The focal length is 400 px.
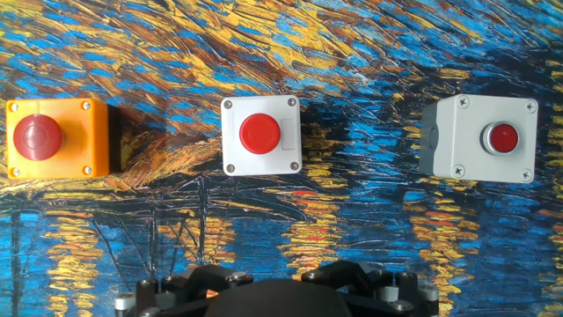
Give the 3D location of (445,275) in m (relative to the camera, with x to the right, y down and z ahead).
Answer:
(0.173, 0.129, 0.428)

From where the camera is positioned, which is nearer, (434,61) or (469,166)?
(469,166)

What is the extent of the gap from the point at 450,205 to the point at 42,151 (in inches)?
15.60

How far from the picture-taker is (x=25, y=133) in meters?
0.33

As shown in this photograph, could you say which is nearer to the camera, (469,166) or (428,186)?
(469,166)

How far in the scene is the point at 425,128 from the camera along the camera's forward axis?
413mm

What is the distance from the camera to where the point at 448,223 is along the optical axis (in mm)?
428

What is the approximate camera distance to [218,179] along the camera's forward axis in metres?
0.42

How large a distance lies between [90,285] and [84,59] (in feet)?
0.78

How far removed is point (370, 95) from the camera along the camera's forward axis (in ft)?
1.40

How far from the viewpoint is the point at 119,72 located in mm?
421

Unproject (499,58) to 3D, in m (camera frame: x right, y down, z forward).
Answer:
(0.231, -0.103, 0.429)

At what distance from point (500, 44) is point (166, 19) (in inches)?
14.10

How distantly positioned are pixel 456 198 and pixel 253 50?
0.27 metres

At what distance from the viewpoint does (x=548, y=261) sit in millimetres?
430

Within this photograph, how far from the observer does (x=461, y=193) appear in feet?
1.41

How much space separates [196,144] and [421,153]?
0.24 meters

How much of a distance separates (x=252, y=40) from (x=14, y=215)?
0.31m

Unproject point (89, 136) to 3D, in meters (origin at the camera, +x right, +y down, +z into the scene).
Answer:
(-0.174, -0.017, 0.357)

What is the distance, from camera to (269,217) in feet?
1.39

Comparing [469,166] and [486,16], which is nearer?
[469,166]
